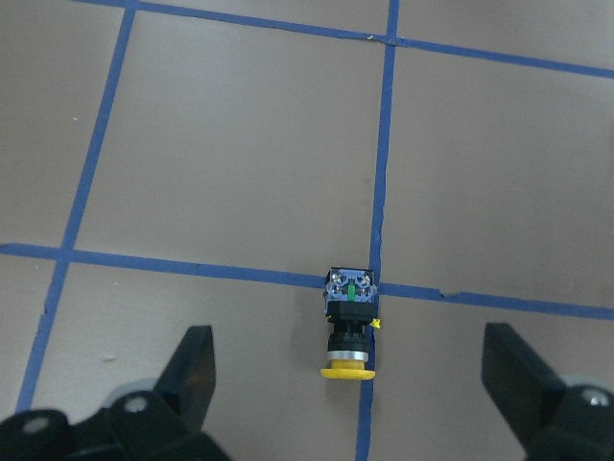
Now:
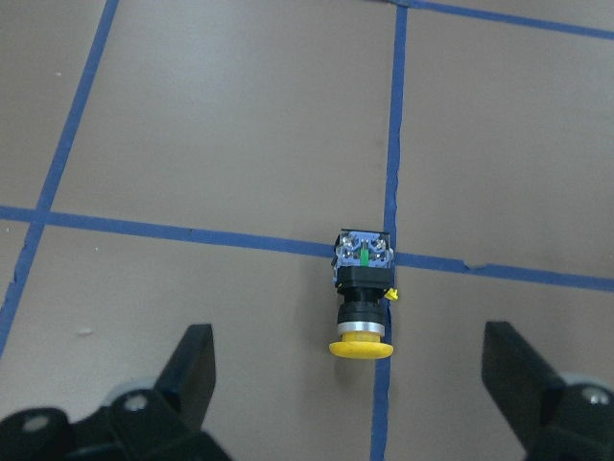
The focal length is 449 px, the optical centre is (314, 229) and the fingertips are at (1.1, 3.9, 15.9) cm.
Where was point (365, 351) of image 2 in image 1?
[351, 376]
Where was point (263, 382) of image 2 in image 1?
[261, 401]
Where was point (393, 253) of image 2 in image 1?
[377, 287]
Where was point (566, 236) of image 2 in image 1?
[533, 265]
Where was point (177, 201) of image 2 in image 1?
[186, 238]
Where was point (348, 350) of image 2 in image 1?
[336, 375]
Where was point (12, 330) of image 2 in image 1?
[45, 358]
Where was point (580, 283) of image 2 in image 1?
[542, 309]
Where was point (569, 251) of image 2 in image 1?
[533, 279]
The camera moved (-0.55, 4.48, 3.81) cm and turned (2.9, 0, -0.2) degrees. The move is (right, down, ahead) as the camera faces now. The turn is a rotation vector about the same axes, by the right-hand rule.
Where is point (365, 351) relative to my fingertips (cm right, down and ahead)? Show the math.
Match in image 1: (351, 376)
Lens distortion: small
Without the rotation = (351, 376) rotated by (-2.9, 0, 0.2) degrees = (351, 402)
Shift in y = 402 - 351 = 51 px
Pixels from centre = 402 - 229 = 173 px
Depth = (focal length * move down - pixels from centre * move ahead) / shift = (449 * 4.48 - 173 * 3.81) / 51 = (2011.52 - 659.13) / 51 = 1352.39 / 51 = 26.5 cm
Right of the camera = (x - centre x) * depth / focal length = (365 - 314) * 26.5 / 449 = 3.0 cm
Down from the camera = (y - centre y) * depth / focal length = (351 - 229) * 26.5 / 449 = 7.2 cm
From the fingertips = (right, down, depth) - fingertips = (3.0, 7.2, 26.5) - (1.1, 3.9, 15.9) = (1.9, 3.3, 10.6) cm
Would the fingertips close on that exact spot? no
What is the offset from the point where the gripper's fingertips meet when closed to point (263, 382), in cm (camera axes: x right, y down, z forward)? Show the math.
Match in image 1: (261, 401)
Lens distortion: small
Without the rotation = (261, 401) rotated by (-2.9, 0, 0.2) degrees = (259, 427)
Shift in y = 427 - 382 = 45 px
Pixels from centre = 427 - 229 = 198 px
Depth = (focal length * move down - pixels from centre * move ahead) / shift = (449 * 4.48 - 198 * 3.81) / 45 = (2011.52 - 754.38) / 45 = 1257.14 / 45 = 27.9 cm
Right of the camera = (x - centre x) * depth / focal length = (263 - 314) * 27.9 / 449 = -3.2 cm
Down from the camera = (y - centre y) * depth / focal length = (382 - 229) * 27.9 / 449 = 9.5 cm
From the fingertips = (right, down, depth) - fingertips = (-3.2, 9.5, 27.9) - (1.1, 3.9, 15.9) = (-4.3, 5.6, 12.0) cm
Would the fingertips close on that exact spot? no
